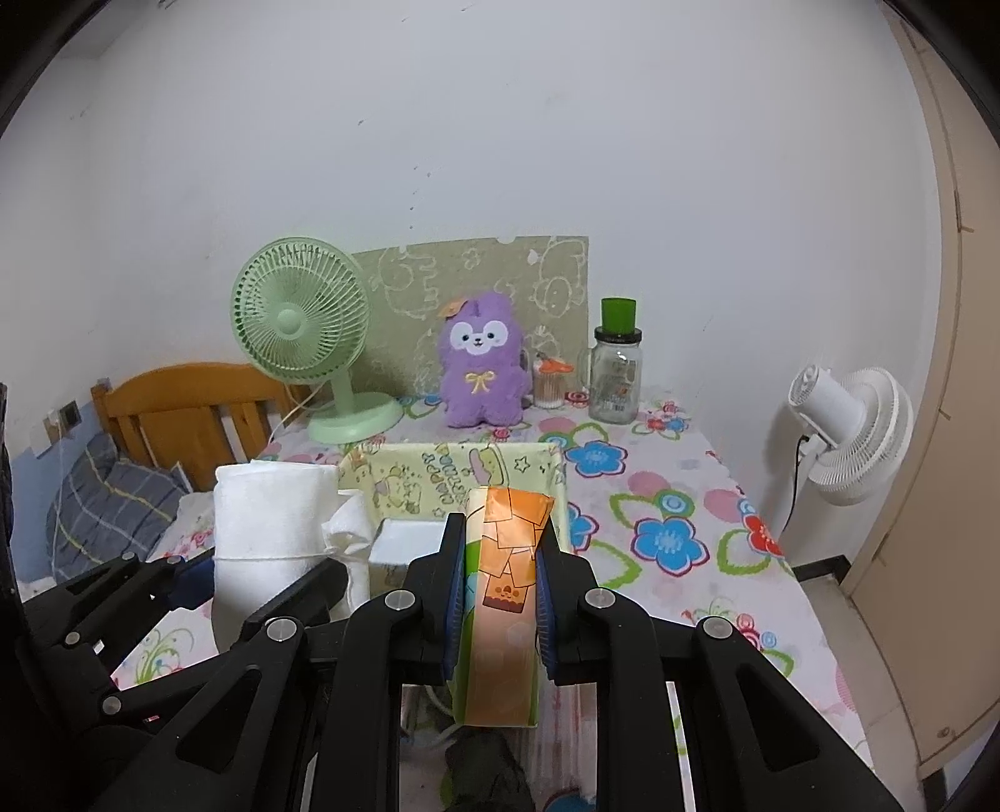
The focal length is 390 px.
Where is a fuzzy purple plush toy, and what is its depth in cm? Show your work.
Location: (484, 385)
Opposite edges: (441, 361), (519, 358)
Span in the image = √((519 − 441)² + (361 − 358)²) = 78 px
True span ≈ 12.3 cm
Depth = focal length × true span ÷ span in the image = 390 × 12.3 ÷ 78 = 61.5 cm
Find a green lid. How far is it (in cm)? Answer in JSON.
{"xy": [616, 311], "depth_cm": 51.0}
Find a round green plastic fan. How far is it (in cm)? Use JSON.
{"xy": [300, 303], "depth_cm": 43.9}
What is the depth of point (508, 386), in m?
0.580
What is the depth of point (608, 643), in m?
0.065
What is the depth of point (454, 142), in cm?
51.8
